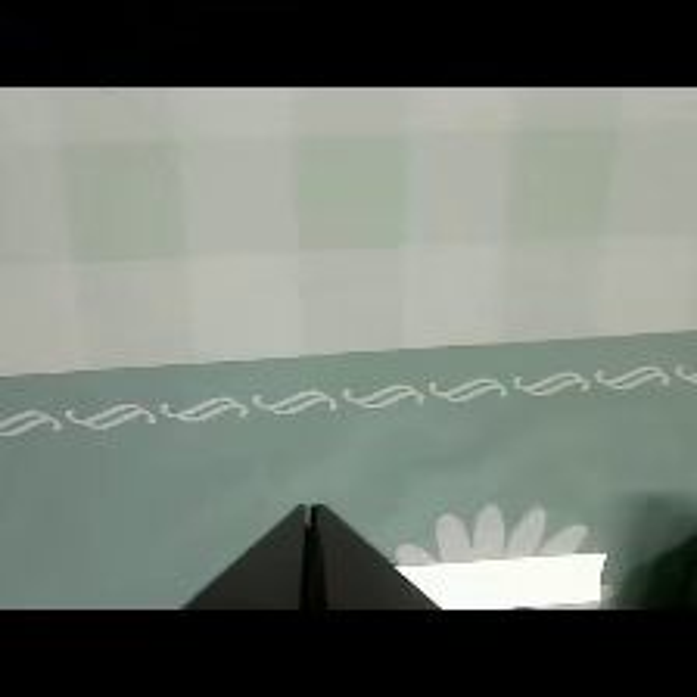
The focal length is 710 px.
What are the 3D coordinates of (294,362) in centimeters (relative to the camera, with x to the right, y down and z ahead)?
(-0.4, -1.0, 29.6)

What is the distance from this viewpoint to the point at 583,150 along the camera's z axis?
0.932 feet

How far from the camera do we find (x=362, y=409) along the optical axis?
306 millimetres

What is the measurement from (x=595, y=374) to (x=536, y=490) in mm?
59

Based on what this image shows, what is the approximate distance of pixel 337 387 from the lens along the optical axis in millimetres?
302

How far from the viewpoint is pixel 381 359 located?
0.986ft

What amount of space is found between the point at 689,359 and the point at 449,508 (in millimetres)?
126

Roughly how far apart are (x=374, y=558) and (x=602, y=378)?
8.08 inches

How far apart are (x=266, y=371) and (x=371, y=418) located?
51mm

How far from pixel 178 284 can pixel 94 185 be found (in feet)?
0.154

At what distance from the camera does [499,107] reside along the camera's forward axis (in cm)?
27.4

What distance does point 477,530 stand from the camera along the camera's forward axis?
0.333 m

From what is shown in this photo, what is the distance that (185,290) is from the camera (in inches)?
10.95

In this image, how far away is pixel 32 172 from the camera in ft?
0.842

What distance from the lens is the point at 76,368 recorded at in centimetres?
28.2

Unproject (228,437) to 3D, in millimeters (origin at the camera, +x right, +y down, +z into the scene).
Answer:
(-31, 21, 301)

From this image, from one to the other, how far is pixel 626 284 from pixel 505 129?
0.284 feet

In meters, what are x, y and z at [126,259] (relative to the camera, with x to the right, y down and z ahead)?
(-0.067, -0.049, 0.271)
